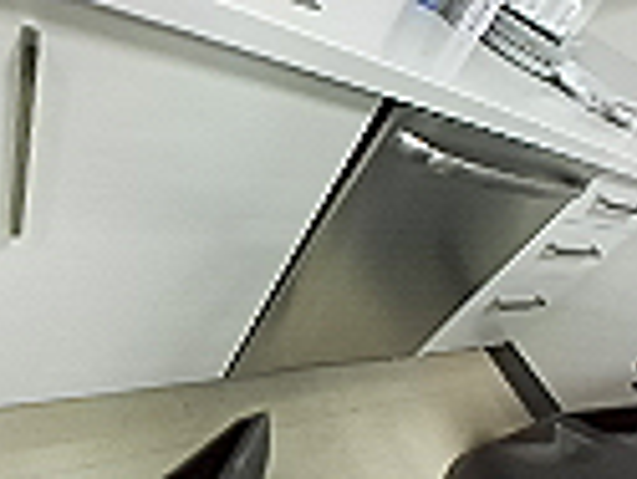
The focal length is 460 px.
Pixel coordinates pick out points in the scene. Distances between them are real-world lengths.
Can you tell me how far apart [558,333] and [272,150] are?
1.352 meters

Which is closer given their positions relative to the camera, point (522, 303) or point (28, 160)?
point (28, 160)

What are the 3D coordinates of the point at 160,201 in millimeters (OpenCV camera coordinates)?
(-212, -52, 634)

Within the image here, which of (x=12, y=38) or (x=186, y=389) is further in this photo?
(x=186, y=389)

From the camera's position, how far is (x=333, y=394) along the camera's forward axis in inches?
50.90

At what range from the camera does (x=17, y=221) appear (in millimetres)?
544

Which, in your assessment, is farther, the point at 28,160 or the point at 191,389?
the point at 191,389

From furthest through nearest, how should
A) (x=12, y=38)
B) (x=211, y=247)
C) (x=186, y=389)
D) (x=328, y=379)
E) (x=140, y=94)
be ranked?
(x=328, y=379)
(x=186, y=389)
(x=211, y=247)
(x=140, y=94)
(x=12, y=38)

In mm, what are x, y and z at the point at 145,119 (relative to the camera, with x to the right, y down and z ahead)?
(-196, -136, 534)

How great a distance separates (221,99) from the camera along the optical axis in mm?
545

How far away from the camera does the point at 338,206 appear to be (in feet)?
2.472

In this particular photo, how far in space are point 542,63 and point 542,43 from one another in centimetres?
5.2

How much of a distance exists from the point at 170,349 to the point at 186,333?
0.050 m

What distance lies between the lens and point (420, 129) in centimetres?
67.9

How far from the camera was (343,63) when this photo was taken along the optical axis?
1.754ft

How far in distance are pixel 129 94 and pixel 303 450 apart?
3.056ft

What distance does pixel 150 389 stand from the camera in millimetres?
1075

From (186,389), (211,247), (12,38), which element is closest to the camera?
(12,38)

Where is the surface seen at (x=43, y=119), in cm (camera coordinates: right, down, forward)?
(-28.7, -12.5, 49.5)

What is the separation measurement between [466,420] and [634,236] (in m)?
0.767

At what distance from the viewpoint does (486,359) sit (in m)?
1.729

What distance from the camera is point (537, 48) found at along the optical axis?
1.163 meters

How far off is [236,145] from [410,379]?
1.118 m
